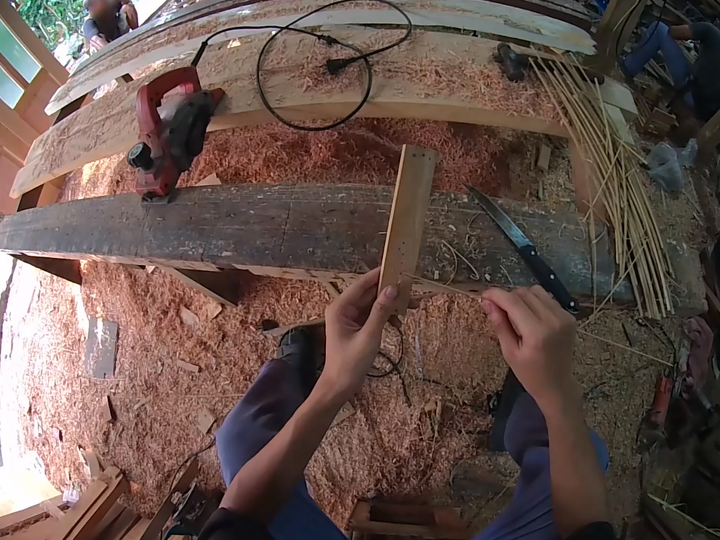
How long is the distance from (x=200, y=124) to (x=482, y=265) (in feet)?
1.66

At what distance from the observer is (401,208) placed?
0.32m

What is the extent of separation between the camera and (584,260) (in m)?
0.37

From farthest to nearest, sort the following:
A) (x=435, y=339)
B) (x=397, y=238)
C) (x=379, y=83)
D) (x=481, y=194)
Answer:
(x=435, y=339)
(x=379, y=83)
(x=481, y=194)
(x=397, y=238)

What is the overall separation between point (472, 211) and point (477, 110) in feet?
0.72

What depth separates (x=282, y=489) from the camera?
31.9 cm

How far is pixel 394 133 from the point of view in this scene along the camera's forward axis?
97.7 cm

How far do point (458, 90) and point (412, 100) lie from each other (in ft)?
0.29

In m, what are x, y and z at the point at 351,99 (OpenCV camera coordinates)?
(-0.018, -0.293, 0.502)

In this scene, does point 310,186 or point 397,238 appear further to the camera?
point 310,186

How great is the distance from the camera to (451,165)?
94.1 cm

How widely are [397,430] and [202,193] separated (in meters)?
0.75

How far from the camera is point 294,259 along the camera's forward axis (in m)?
0.41

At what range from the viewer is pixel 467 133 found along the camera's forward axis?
0.94 metres

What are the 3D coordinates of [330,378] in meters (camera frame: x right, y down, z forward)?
(-0.032, 0.113, 0.327)

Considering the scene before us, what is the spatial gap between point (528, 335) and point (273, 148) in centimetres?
86.4

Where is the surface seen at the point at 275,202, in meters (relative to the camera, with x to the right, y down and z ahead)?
(-0.121, -0.096, 0.443)

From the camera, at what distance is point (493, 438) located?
2.545ft

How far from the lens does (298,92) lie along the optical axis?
52.2 centimetres

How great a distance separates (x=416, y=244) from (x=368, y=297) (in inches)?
3.03

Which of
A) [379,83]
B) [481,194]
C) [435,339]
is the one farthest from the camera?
[435,339]

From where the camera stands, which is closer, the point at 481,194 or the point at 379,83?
the point at 481,194
